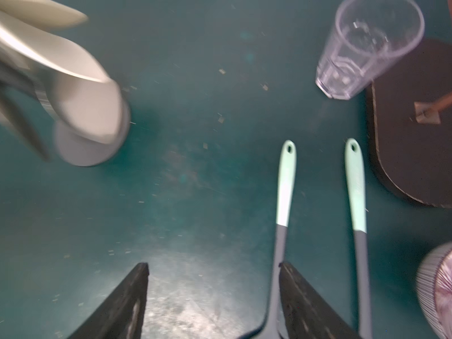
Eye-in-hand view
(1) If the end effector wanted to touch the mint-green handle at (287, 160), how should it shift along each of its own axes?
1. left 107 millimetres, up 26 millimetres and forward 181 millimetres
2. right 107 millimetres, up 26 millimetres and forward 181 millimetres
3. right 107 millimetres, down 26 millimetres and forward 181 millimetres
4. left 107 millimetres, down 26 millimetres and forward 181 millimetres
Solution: 3. right 107 millimetres, down 26 millimetres and forward 181 millimetres
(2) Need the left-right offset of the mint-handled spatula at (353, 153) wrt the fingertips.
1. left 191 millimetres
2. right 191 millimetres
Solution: 2. right 191 millimetres
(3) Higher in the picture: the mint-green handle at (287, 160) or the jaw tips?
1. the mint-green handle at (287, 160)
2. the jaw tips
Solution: 1. the mint-green handle at (287, 160)
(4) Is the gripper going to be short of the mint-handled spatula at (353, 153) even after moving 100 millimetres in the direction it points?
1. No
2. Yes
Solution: 2. Yes
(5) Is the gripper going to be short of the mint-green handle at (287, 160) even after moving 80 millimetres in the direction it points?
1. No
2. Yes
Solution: 2. Yes
